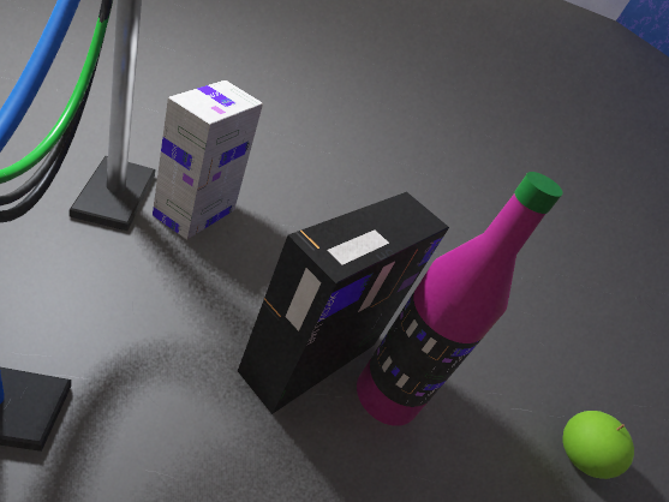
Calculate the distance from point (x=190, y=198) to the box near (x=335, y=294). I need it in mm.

around 284 mm

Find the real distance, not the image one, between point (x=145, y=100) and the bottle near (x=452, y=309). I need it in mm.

around 661 mm

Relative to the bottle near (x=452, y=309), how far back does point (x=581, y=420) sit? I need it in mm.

around 141 mm

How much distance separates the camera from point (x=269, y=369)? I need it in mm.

around 478 mm

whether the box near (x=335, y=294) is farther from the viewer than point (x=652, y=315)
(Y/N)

N

